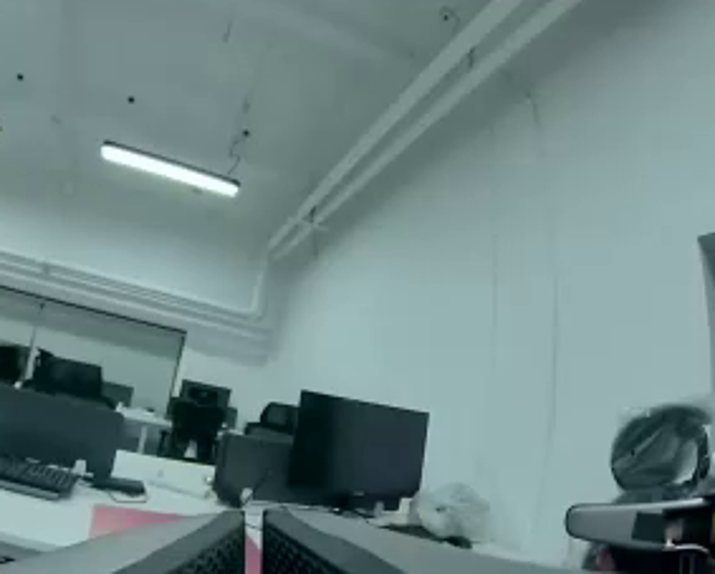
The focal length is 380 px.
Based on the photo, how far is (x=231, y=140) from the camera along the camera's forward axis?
10.755ft

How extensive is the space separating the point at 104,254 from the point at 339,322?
2.737 meters

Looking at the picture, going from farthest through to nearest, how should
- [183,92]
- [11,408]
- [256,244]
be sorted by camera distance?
[256,244], [183,92], [11,408]

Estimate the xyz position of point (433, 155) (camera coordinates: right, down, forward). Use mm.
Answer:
(527, -881, 2604)

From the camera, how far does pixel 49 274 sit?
3.090 meters

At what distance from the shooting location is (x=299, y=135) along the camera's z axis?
10.638 ft

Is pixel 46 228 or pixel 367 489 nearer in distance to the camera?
pixel 367 489

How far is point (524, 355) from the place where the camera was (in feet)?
5.199

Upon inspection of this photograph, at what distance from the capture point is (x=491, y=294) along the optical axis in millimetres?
1845

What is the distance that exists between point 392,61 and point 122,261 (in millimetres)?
3306

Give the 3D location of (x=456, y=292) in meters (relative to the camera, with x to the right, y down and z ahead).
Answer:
(0.520, 0.023, 2.064)

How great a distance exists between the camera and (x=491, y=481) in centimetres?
148.7

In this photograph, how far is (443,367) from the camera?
1963mm

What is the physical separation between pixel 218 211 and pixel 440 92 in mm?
2860

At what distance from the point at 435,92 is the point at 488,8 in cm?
97.4

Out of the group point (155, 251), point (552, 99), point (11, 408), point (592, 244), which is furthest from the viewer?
point (155, 251)

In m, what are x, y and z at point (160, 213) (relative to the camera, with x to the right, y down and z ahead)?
(-2.235, -0.903, 3.996)

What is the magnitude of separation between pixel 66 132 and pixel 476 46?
11.909 feet

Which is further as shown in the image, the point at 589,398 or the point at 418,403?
the point at 418,403

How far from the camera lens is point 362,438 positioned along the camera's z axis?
141.9 centimetres

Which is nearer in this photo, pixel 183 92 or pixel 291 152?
pixel 183 92

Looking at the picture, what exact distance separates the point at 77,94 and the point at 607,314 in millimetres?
3947

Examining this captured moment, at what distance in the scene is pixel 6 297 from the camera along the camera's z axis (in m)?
3.131
